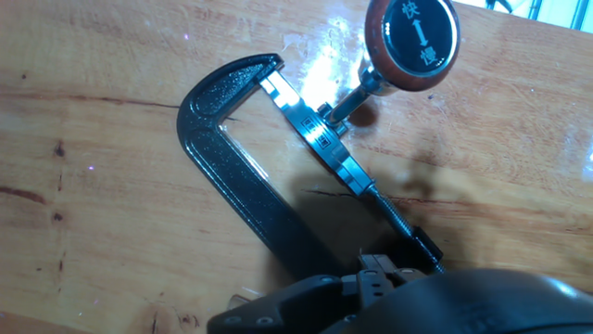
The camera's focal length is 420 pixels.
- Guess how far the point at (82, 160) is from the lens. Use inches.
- 18.0 inches
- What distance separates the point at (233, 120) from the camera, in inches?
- 17.5 inches
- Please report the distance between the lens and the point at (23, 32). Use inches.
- 17.6 inches
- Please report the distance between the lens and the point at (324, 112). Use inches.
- 15.1 inches
